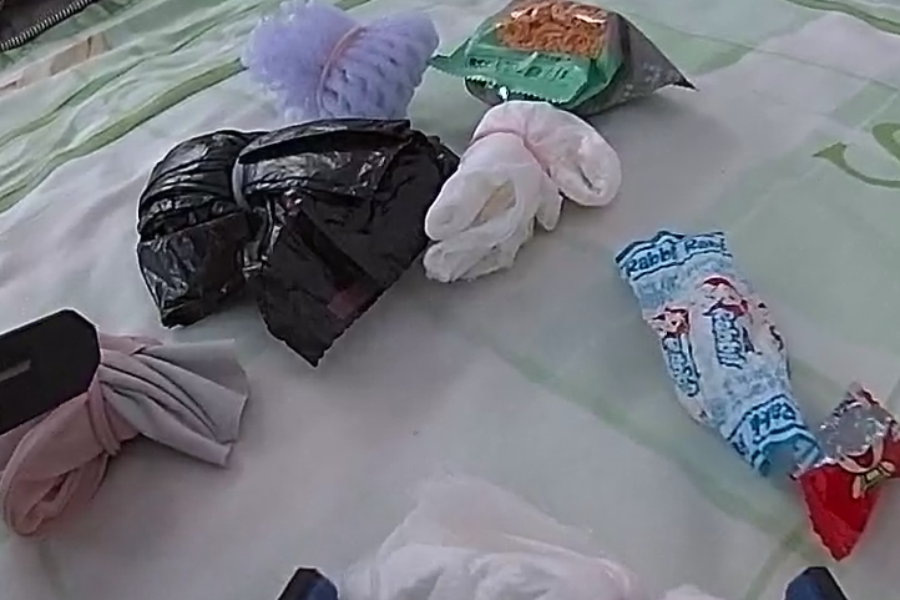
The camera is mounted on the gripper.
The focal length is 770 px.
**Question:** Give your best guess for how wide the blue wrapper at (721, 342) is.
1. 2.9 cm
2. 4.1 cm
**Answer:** 1

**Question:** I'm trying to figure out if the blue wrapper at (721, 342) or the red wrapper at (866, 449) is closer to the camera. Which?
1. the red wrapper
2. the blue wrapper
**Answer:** 1

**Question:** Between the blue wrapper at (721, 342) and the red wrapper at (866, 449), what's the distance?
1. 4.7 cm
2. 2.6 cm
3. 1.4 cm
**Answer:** 1

